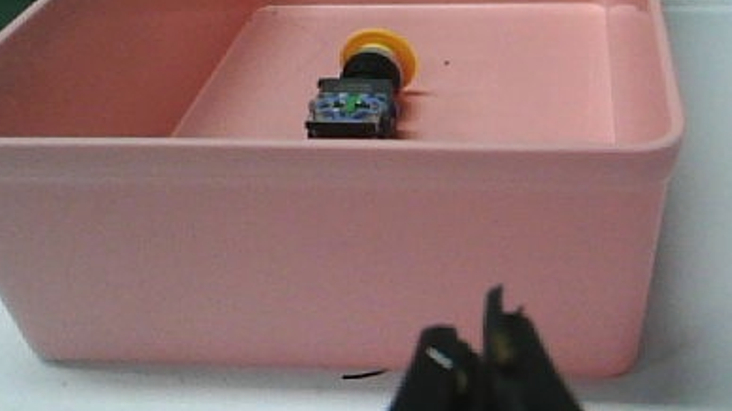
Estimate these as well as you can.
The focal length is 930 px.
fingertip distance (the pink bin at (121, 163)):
19.2 cm
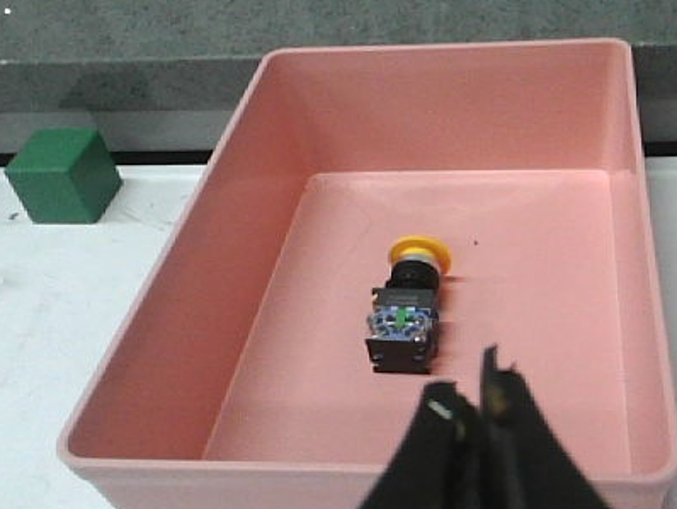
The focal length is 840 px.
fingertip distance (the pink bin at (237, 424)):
36.5 cm
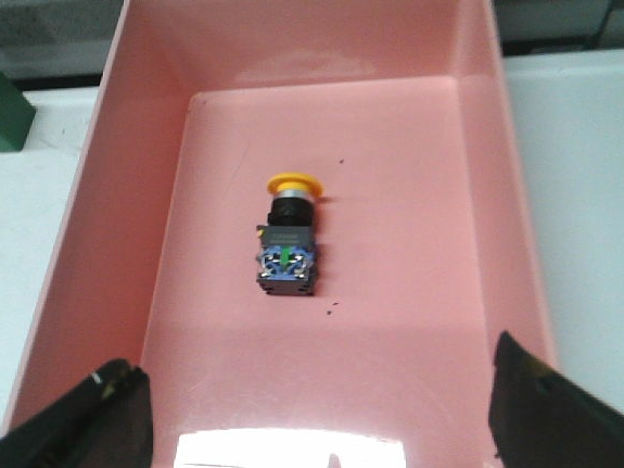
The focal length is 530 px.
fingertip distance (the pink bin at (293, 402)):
21.5 cm
